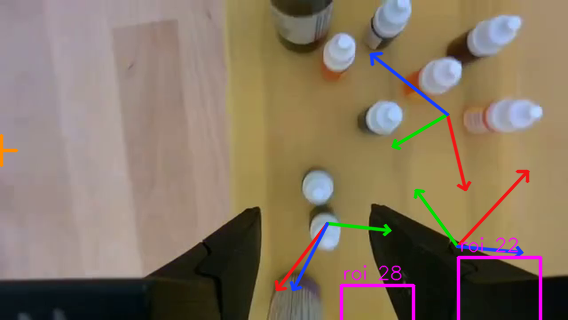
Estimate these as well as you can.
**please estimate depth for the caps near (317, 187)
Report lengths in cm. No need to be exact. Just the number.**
16

